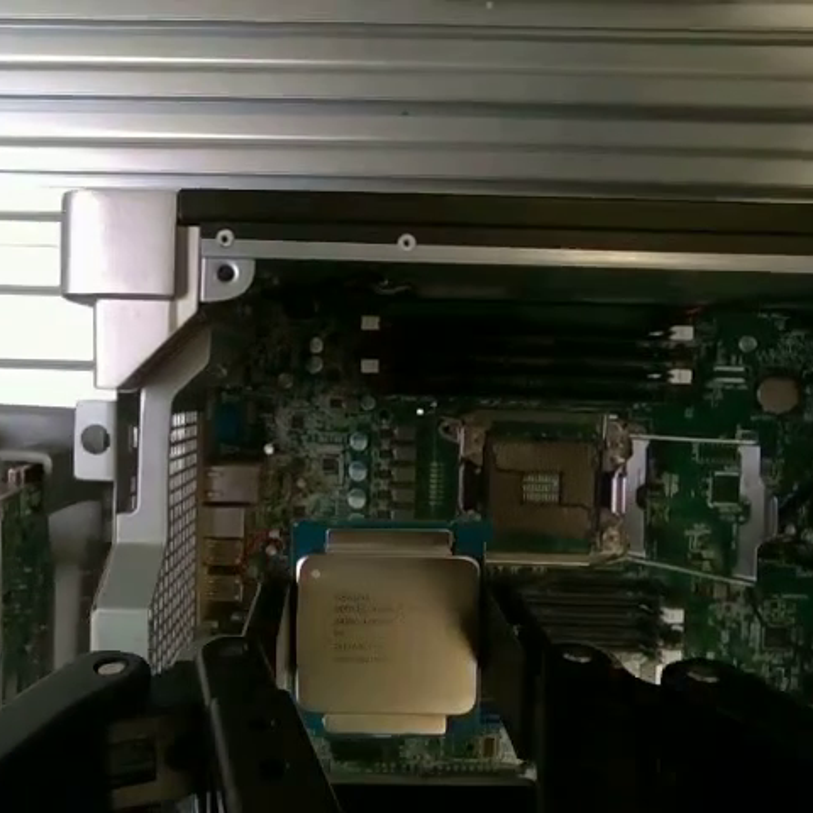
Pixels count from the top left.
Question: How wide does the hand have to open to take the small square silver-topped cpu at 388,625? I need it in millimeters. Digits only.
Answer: 39

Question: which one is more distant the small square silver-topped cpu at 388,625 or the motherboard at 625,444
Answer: motherboard

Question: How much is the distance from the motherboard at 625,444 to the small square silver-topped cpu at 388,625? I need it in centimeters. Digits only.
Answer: 22.7

